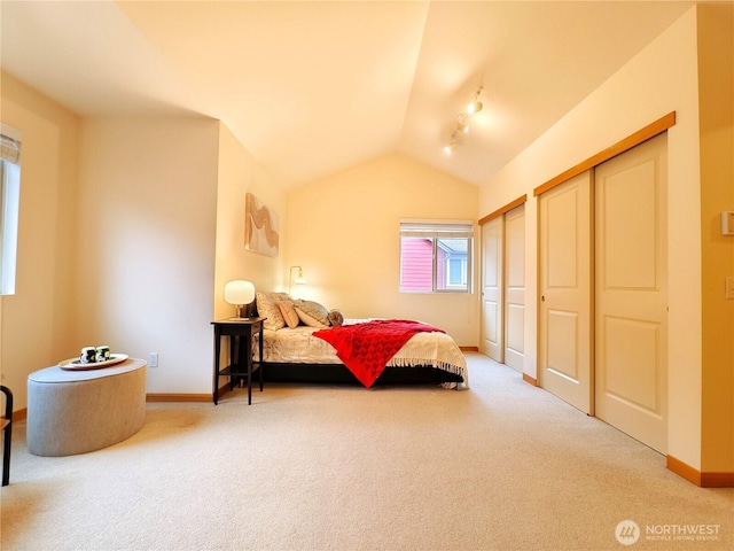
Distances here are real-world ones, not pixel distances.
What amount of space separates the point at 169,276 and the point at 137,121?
140 centimetres

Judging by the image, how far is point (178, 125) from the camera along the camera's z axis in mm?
2854

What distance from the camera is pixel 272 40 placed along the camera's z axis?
2.25m

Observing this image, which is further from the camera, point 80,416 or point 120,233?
point 120,233

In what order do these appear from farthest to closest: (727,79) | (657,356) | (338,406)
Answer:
(338,406) → (657,356) → (727,79)

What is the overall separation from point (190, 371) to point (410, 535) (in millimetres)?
2300

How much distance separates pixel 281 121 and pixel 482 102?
204cm

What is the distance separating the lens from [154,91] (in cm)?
247

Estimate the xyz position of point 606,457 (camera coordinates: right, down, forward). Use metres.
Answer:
(1.44, 1.10, 1.95)

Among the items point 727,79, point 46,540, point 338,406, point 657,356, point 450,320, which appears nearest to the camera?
point 46,540

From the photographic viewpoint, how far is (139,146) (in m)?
2.85

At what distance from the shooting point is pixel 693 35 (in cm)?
175

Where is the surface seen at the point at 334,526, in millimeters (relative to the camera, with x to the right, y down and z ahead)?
(-136, 1041, 1344)

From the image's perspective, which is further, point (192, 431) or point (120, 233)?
point (120, 233)

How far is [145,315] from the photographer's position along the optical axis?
2.81m

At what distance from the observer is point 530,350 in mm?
3535

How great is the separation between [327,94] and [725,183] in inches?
115

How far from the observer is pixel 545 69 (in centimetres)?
261

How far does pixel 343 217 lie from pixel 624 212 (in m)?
3.75

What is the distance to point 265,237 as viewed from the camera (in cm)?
401

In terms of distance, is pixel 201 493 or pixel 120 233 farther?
pixel 120 233

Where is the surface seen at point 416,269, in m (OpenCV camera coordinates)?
(0.83, -0.10, 5.36)

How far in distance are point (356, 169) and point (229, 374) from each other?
3808mm
